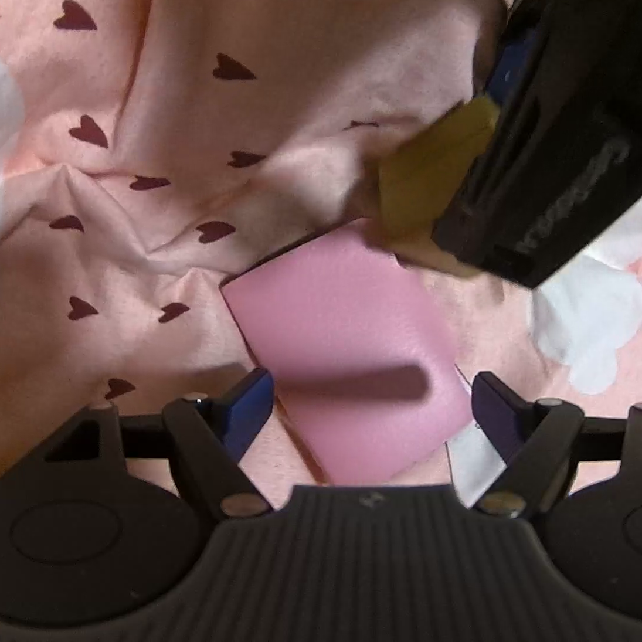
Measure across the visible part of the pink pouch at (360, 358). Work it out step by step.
Real size ≈ 10.4 cm
Opposite edges: (299, 246), (417, 461)
Size in pixels = √((417 − 299)² + (461 − 246)²) = 245 px
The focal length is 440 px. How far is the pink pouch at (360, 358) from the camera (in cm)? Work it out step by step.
Depth = focal length × real size ÷ size in pixels = 440 × 10.4 ÷ 245 = 18.7 cm
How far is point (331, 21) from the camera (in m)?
0.126
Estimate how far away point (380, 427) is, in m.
0.175
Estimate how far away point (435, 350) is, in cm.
19.1
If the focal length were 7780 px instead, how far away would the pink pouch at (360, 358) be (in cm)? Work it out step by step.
Depth = focal length × real size ÷ size in pixels = 7780 × 10.4 ÷ 245 = 330.3 cm
